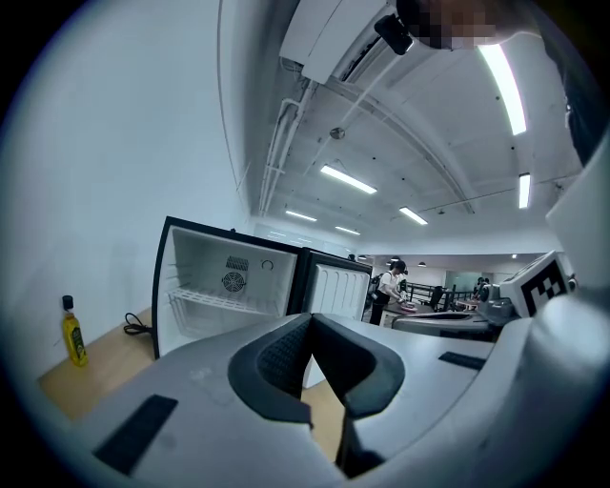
What is the depth value of the spot at pixel (362,168) in metres? Answer in a sentence.
It's about 2.80 meters away.
How far off is the spot at pixel (287,143) from whoever took this picture in metres? Tell me briefly.
Maybe 1.70 meters.
What's the depth of the spot at pixel (223,168) in this frame in metres? Answer in a sentence.
The depth is 1.20 meters.
What's the depth of the spot at pixel (254,223) in this frame in metres? Answer in a sentence.
The depth is 4.55 meters.
Which one is more distant from the lens: the spot at pixel (285,199) or the spot at pixel (199,141)? Answer in a sentence.
I'd go with the spot at pixel (285,199).
What depth would a depth sensor at the camera report for the spot at pixel (259,304) in metres? Tell me briefly.
Looks like 0.45 meters.
How distant is the spot at pixel (362,168) from the spot at pixel (285,199) in metres? Answer in a sentence.
They're about 2.64 meters apart.
